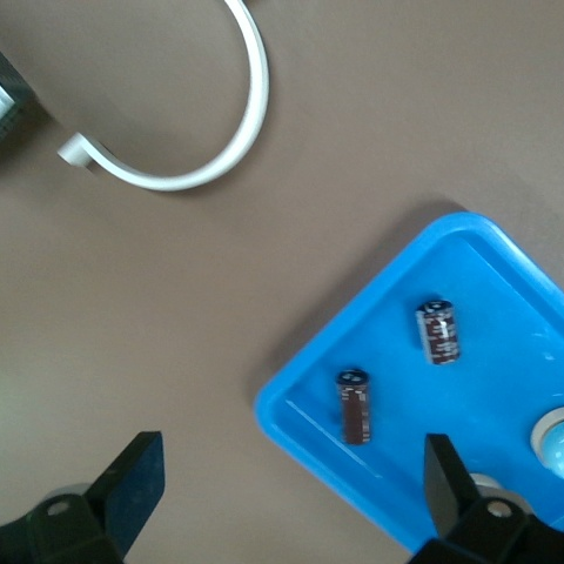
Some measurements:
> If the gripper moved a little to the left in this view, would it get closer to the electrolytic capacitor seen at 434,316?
No
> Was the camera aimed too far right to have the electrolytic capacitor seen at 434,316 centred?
No
